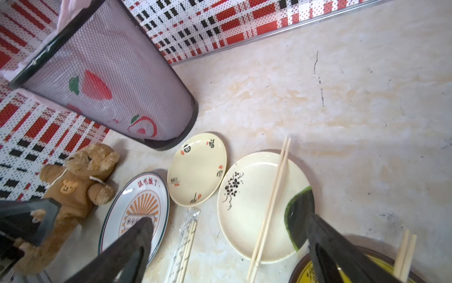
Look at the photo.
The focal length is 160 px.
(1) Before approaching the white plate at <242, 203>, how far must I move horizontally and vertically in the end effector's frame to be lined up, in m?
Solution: It's 0.025 m right and 0.129 m down.
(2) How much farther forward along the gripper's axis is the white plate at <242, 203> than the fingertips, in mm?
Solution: I'd say 138 mm.
